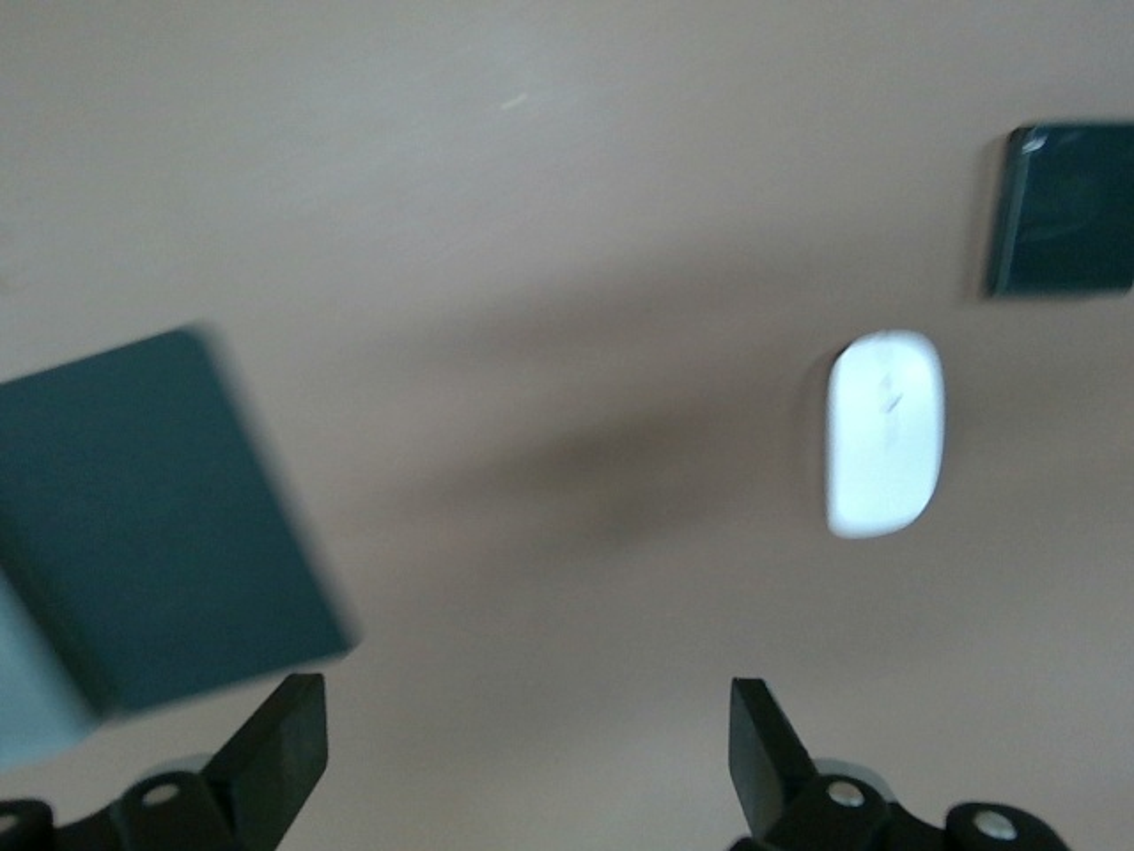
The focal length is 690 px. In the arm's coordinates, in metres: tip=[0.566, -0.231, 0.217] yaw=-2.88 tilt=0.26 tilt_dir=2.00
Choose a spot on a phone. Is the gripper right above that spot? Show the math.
Phone: pixel (1064, 210)
Where the gripper would land: (533, 410)
Gap right in the image ≈ 0.276 m
Gap up in the image ≈ 0.099 m
Image right, in the arm's axes = (cos(yaw), sin(yaw)) = (cos(-2.88), sin(-2.88)) = (-0.966, -0.259)
Image up, in the arm's axes = (-sin(yaw), cos(yaw)) = (0.259, -0.966)
Move = gap right * image right + gap up * image up = 0.276 * (-0.966, -0.259) + 0.099 * (0.259, -0.966) = (-0.241, -0.167) m
Target = tip + move = (0.566, -0.231) + (-0.241, -0.167) = (0.325, -0.398) m
Distance to move = sqrt((-0.241)^2 + (-0.167)^2) = 0.293 m
Lined up (within 0.02 m)? 0.293 >= 0.02, so no
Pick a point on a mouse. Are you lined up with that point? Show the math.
Mouse: pixel (888, 433)
Where the gripper would land: (533, 410)
Gap right in the image ≈ 0.193 m
Gap up in the image ≈ -0.015 m
Image right, in the arm's axes = (cos(yaw), sin(yaw)) = (cos(-2.88), sin(-2.88)) = (-0.966, -0.259)
Image up, in the arm's axes = (-sin(yaw), cos(yaw)) = (0.259, -0.966)
Move = gap right * image right + gap up * image up = 0.193 * (-0.966, -0.259) + (-0.015) * (0.259, -0.966) = (-0.190, -0.035) m
Target = tip + move = (0.566, -0.231) + (-0.190, -0.035) = (0.376, -0.266) m
Distance to move = sqrt((-0.190)^2 + (-0.035)^2) = 0.193 m
Lined up (within 0.02 m)? 0.193 >= 0.02, so no
